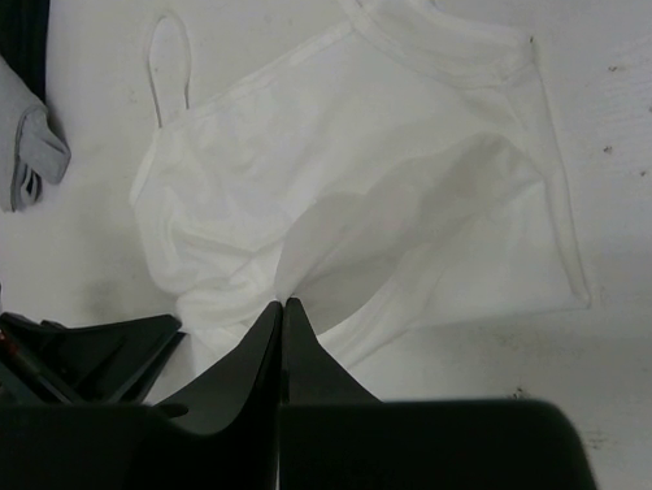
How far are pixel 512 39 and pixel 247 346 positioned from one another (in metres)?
0.180

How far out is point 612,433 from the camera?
0.668ft

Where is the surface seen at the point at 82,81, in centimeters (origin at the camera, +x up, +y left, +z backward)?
(15.7, 23.3, -47.6)

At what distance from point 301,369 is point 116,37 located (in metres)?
0.430

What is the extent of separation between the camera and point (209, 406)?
77 millimetres

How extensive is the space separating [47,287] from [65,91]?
0.226 meters

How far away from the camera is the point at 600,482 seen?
0.680 feet

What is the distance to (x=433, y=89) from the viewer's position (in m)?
0.242

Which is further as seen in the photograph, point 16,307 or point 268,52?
point 16,307

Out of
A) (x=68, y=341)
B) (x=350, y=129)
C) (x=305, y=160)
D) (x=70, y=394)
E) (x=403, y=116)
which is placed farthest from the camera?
(x=68, y=341)

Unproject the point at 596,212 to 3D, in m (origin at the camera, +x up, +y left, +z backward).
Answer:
(0.013, -0.105, -0.201)

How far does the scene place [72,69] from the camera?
488 millimetres

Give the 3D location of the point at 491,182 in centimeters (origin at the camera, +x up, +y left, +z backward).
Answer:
(2.7, -7.2, -22.7)

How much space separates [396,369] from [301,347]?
0.172m

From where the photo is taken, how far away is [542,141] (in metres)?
0.212

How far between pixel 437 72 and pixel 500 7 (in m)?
0.037

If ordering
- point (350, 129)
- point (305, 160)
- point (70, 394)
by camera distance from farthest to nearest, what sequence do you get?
point (70, 394) > point (305, 160) > point (350, 129)

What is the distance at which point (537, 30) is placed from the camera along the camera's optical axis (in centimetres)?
21.0

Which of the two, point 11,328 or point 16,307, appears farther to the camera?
point 16,307

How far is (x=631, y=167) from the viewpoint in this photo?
192mm

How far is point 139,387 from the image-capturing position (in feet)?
1.204

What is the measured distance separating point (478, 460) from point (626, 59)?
0.673 ft

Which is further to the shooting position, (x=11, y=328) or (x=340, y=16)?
(x=11, y=328)
